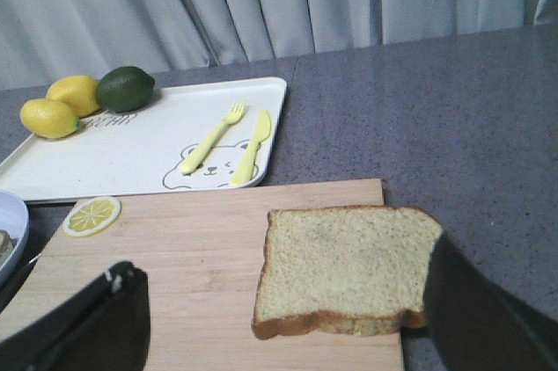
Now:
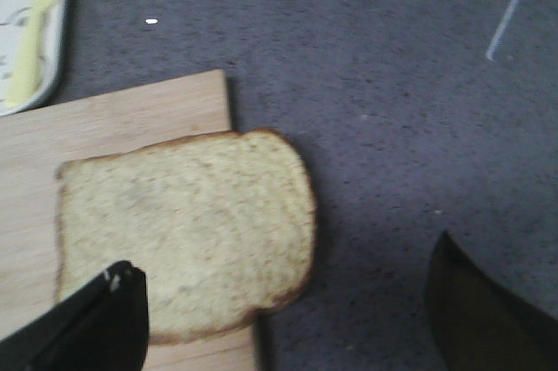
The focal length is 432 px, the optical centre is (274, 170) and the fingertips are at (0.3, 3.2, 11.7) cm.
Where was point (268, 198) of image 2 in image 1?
[417, 247]
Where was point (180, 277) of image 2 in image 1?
[349, 282]
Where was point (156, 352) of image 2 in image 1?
[322, 335]
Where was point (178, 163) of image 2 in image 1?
[350, 218]
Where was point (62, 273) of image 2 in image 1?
[266, 267]
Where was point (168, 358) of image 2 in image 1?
[332, 341]
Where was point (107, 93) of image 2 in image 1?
[298, 184]
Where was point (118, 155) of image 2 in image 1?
[308, 210]
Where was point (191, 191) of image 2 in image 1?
[359, 235]
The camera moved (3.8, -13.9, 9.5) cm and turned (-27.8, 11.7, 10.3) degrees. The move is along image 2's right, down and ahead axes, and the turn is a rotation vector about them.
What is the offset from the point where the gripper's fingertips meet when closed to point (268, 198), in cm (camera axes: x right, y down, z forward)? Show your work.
Same point in image 1: (417, 247)
Lens distortion: small
Without the rotation = (417, 247) rotated by (27.8, -11.7, -10.3) degrees = (319, 14)
Shift in y = 14 - 198 = -184 px
Pixels from centre = 14 - 170 = -156 px
Depth = (focal length * move down - pixels from centre * move ahead) / shift = (432 * (-13.9) - (-156) * 9.5) / (-184) = (-6004.8 - (-1482)) / (-184) = -4522.8 / (-184) = 24.6 cm
Right of the camera = (x - centre x) * depth / focal length = (268 - 274) * 24.6 / 432 = -0.3 cm
Down from the camera = (y - centre y) * depth / focal length = (198 - 170) * 24.6 / 432 = 1.6 cm
Offset = (right, down, depth) - fingertips = (-0.3, 1.6, 24.6) - (0.3, 3.2, 11.7) = (-0.6, -1.6, 12.9) cm
Between the fingers? no
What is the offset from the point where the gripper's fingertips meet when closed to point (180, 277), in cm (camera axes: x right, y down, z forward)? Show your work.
Same point in image 1: (349, 282)
Lens distortion: small
Without the rotation = (349, 282) rotated by (27.8, -11.7, -10.3) degrees = (258, 61)
Shift in y = 61 - 277 = -216 px
Pixels from centre = 61 - 170 = -109 px
Depth = (focal length * move down - pixels from centre * move ahead) / shift = (432 * (-13.9) - (-109) * 9.5) / (-216) = (-6004.8 - (-1035.5)) / (-216) = -4969.3 / (-216) = 23.0 cm
Right of the camera = (x - centre x) * depth / focal length = (180 - 274) * 23.0 / 432 = -5.0 cm
Down from the camera = (y - centre y) * depth / focal length = (277 - 170) * 23.0 / 432 = 5.7 cm
Offset = (right, down, depth) - fingertips = (-5.0, 5.7, 23.0) - (0.3, 3.2, 11.7) = (-5.3, 2.5, 11.3) cm
Between the fingers? no
